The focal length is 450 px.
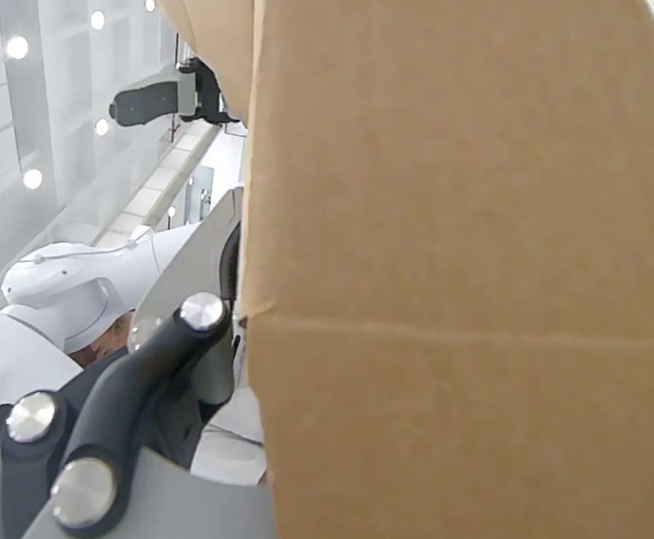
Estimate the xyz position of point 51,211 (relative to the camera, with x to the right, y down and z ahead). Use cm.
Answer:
(-330.0, -65.8, 494.7)

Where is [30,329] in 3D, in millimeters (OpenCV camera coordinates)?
(-313, 67, 452)

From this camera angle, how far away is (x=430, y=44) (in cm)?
7.9

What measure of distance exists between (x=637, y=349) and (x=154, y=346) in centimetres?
7.3

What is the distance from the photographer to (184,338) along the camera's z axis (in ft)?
0.263

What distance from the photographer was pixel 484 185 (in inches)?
2.79

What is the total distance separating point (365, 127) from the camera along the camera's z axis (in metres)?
0.072

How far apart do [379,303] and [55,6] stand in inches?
224.38

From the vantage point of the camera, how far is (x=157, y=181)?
6.021 m

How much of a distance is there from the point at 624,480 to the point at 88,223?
6315 mm

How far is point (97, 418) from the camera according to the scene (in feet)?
0.216

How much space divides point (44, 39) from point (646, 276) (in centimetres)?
552.9

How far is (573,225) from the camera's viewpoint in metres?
0.070

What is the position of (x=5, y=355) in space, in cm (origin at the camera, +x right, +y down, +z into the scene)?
(-30.1, 8.4, 40.0)

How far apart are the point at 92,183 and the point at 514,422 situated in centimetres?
643.9

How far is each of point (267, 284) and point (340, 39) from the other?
0.048 metres

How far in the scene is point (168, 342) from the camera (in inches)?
3.11

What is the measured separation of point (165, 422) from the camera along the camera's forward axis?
0.074m
